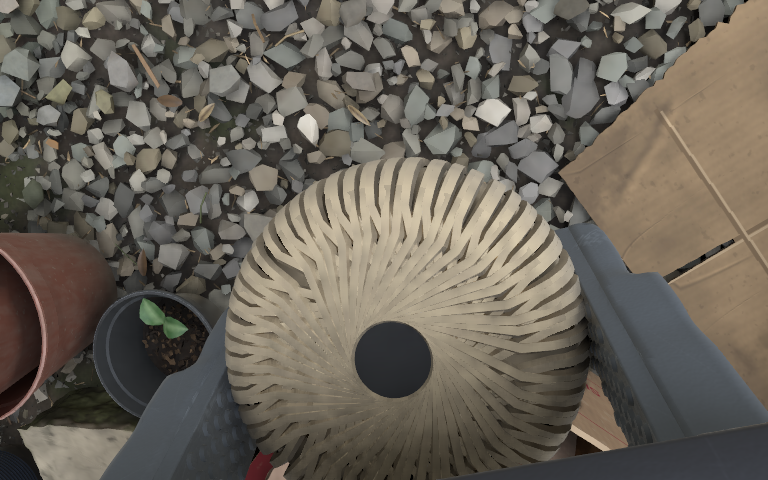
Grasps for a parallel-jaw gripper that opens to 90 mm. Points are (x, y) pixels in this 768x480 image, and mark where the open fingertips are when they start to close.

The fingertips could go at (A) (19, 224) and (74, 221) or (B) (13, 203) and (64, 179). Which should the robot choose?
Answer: B

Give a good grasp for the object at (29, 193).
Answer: [[10, 200], [69, 182]]

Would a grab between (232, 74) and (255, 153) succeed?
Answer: No

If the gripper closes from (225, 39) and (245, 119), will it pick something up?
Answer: Yes

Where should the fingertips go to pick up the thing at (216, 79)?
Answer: [[223, 110], [233, 53]]

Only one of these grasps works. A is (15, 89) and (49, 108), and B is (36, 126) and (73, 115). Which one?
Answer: B

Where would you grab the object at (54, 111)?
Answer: [[40, 100], [69, 132]]

